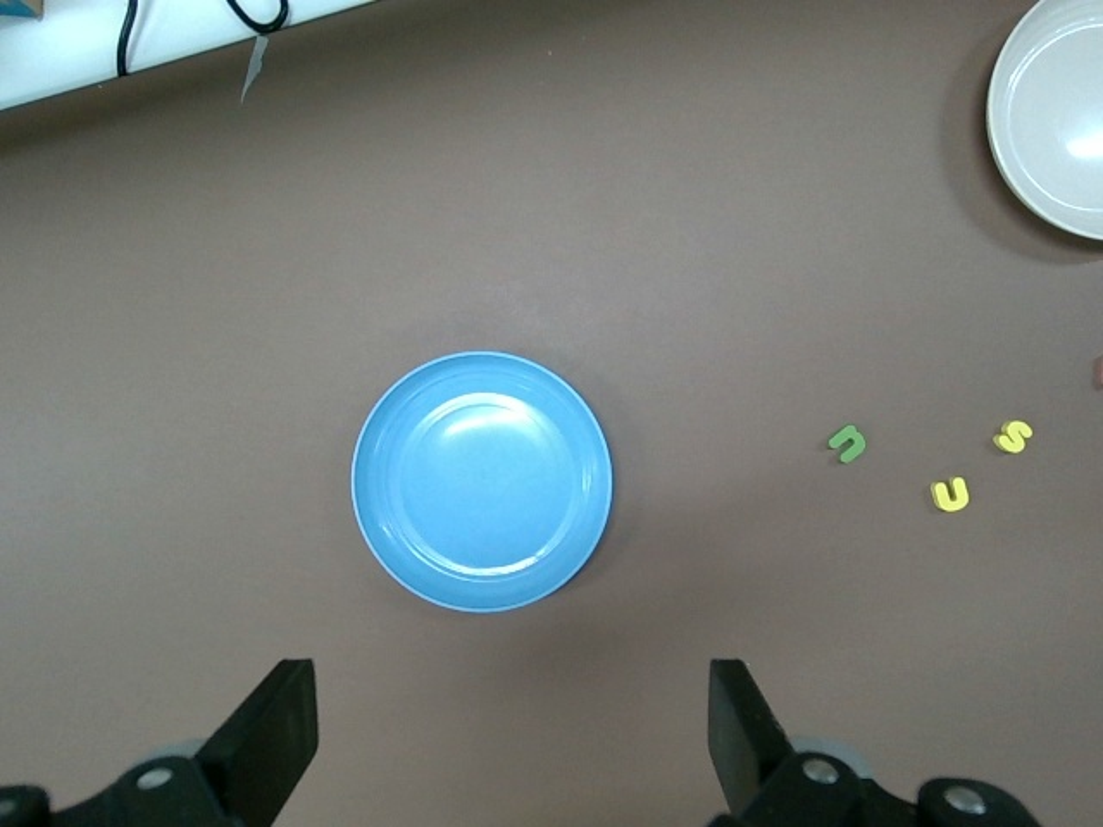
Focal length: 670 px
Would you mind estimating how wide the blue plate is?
0.197 m
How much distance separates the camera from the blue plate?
0.521 m
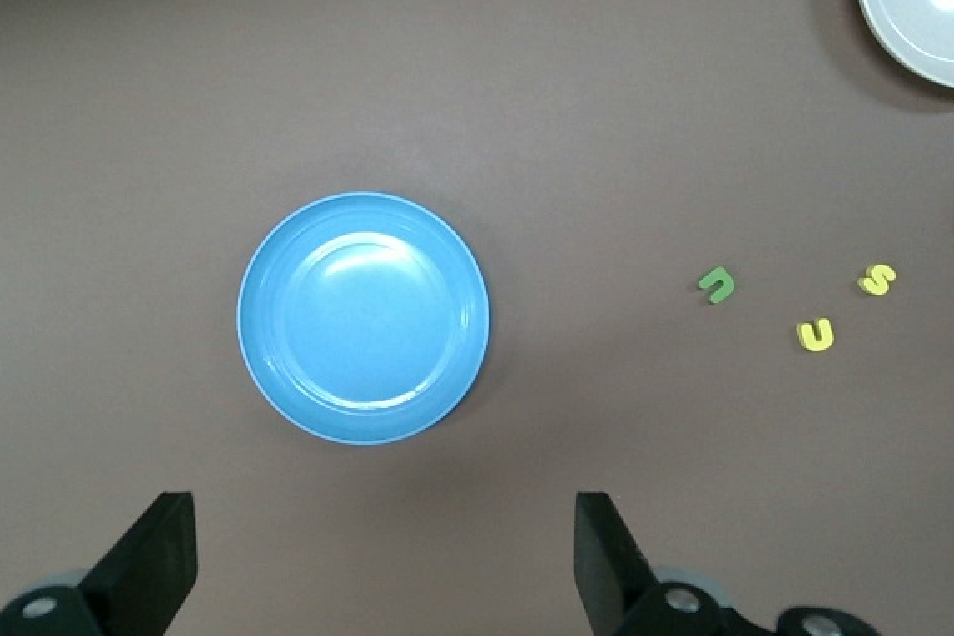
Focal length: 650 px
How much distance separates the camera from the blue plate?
0.521 m
